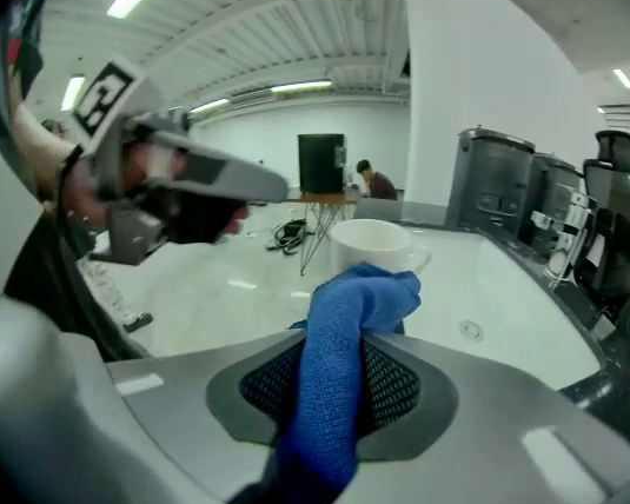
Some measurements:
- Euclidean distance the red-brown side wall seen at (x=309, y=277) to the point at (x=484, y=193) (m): Can't see any red-brown side wall.
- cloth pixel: (x=336, y=350)
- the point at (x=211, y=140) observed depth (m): 4.2
